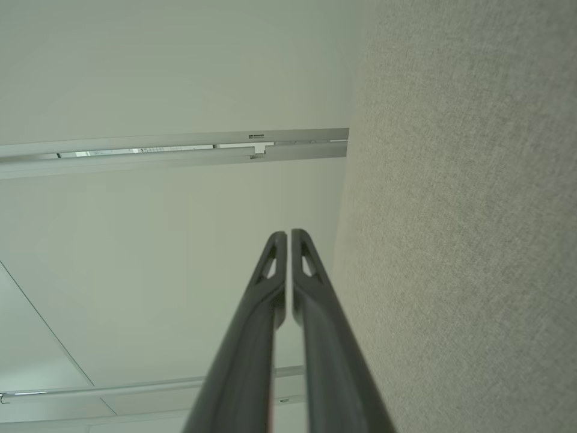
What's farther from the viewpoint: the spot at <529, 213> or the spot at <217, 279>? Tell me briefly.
The spot at <217, 279> sits farther back.
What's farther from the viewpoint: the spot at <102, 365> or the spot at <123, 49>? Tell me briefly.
The spot at <102, 365> sits farther back.
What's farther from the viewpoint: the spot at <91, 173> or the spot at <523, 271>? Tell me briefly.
The spot at <91, 173> sits farther back.
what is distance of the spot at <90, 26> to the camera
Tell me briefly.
Approximately 21.0in.
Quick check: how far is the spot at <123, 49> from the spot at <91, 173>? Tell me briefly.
It's about 11.2in.
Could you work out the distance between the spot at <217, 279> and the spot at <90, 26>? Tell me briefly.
It's about 27.1in.
